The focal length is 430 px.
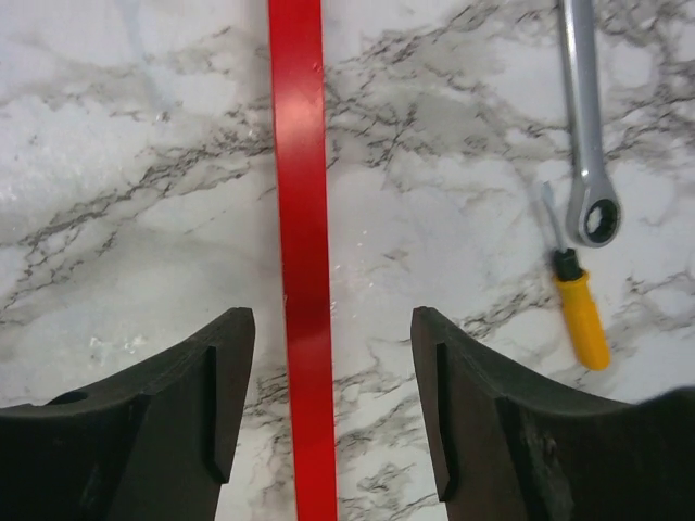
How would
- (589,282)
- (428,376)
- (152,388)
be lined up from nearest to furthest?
(152,388) → (428,376) → (589,282)

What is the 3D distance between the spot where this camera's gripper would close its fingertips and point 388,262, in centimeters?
8.1

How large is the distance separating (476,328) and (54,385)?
0.703ft

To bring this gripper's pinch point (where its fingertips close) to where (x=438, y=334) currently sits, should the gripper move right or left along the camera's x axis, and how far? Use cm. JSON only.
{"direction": "right", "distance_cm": 2.9}

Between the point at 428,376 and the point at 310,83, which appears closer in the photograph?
the point at 428,376

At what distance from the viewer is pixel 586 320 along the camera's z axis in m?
0.256

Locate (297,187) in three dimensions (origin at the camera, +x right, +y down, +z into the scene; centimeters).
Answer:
(-2.1, -3.0, 16.8)

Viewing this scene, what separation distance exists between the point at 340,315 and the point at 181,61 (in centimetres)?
13.6

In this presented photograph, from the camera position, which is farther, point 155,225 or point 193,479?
point 155,225

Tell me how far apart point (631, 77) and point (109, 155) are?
0.280 metres

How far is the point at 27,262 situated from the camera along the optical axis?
0.568 feet

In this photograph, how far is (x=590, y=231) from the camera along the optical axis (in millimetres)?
250

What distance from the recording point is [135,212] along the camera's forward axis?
182mm

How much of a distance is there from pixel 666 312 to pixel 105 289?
34.8cm

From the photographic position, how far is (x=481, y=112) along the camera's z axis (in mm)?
221

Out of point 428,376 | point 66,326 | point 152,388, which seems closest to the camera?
point 152,388

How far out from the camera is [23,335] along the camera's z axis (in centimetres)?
17.8

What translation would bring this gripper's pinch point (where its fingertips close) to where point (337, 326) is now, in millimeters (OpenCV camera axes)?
(-1, 13, 73)

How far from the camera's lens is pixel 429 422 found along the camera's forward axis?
0.387 feet

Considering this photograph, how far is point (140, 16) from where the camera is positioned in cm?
16.7

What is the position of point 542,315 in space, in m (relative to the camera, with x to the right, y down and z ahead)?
(0.119, 0.032, 0.262)

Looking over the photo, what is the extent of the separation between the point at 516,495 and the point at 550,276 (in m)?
0.217

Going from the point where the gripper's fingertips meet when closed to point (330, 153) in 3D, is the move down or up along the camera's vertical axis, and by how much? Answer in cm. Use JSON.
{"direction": "up", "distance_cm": 7.1}

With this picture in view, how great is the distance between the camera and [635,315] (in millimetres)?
287

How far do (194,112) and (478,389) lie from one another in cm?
16.2

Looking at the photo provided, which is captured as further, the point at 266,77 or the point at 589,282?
the point at 589,282

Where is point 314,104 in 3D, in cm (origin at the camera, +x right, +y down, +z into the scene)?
(-1.4, -6.1, 16.3)
